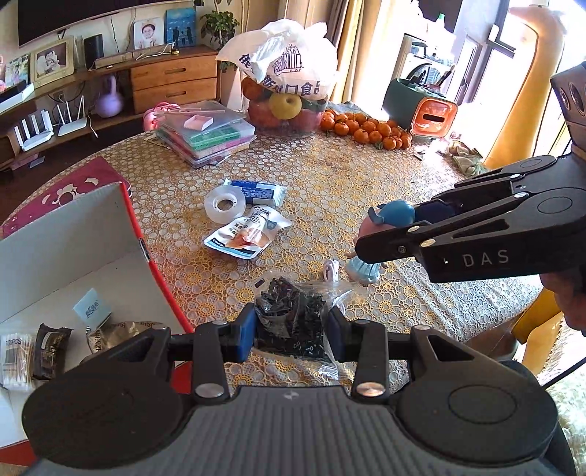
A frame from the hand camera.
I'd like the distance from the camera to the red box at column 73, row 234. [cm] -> 24.0 cm.
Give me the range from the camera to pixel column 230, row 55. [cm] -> 44.7 cm.
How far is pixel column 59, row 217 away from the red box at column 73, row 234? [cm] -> 3.1 cm.
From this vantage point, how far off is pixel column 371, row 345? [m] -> 0.084 m.
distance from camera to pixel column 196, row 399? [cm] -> 5.5 cm.
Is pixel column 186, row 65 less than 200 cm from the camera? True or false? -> True.
